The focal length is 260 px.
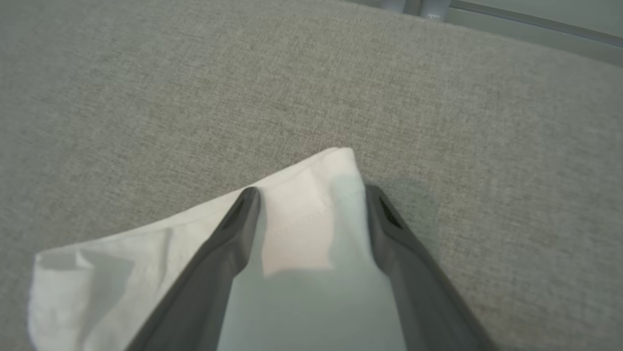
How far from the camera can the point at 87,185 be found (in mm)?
128

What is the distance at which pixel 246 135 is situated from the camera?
12.0 cm

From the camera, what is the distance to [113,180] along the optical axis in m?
0.126

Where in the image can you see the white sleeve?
(120,265)

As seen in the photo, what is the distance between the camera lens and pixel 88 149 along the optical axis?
0.416 ft

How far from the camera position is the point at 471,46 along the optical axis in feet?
0.411

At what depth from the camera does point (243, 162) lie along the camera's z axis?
118mm

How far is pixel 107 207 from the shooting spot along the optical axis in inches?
4.85

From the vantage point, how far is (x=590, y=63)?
0.118 m
